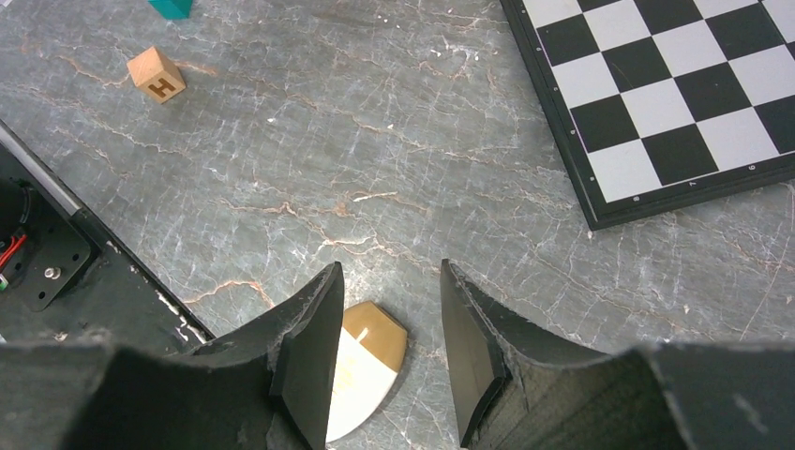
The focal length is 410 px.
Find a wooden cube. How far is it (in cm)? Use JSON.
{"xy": [156, 75], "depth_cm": 34.7}
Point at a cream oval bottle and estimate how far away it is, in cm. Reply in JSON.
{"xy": [373, 337], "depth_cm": 26.2}
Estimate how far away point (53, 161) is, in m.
0.38
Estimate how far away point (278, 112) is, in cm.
34.8
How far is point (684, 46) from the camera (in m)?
0.28
